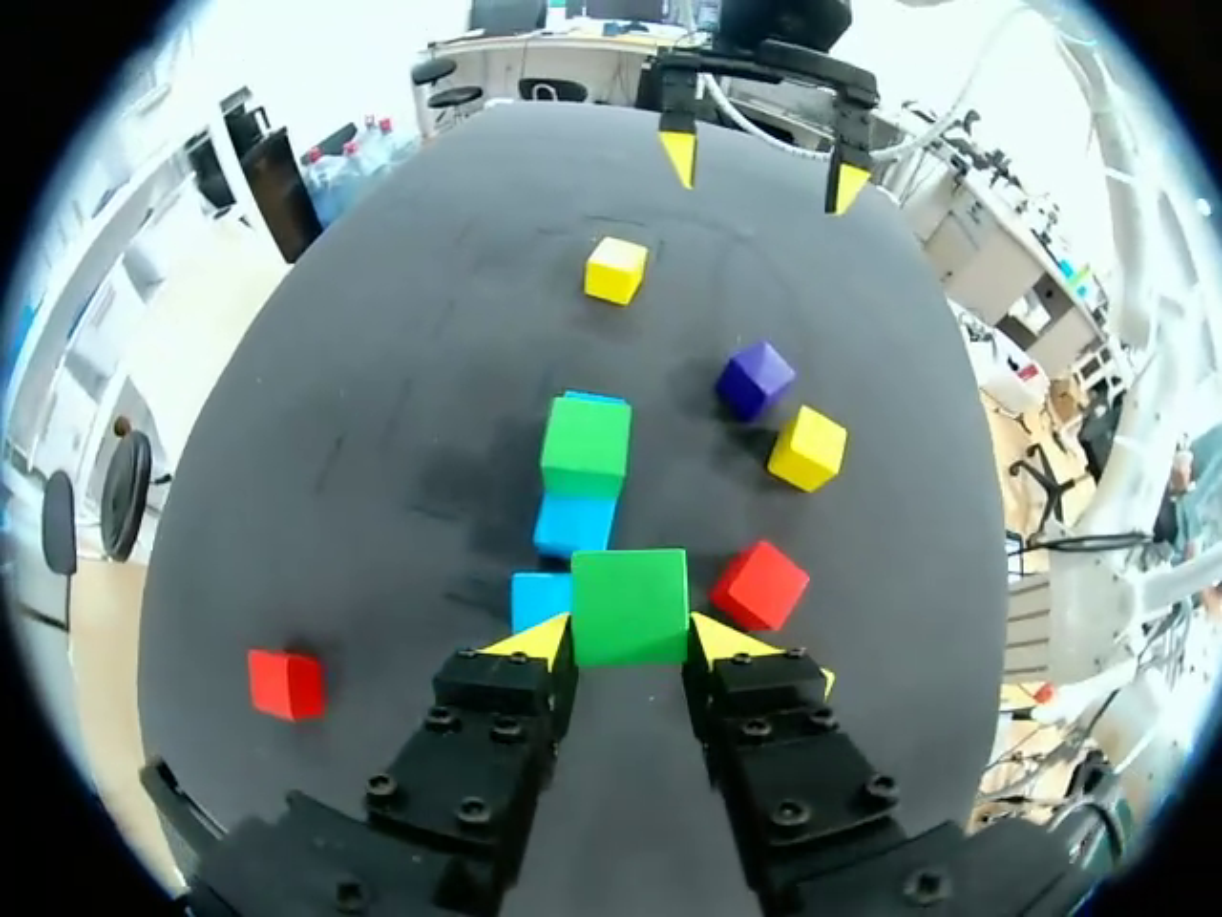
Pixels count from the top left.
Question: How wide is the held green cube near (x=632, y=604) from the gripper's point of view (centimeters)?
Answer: Best guess: 3.0 centimeters.

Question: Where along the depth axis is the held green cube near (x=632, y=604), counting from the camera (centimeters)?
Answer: Roughly 9.9 centimeters.

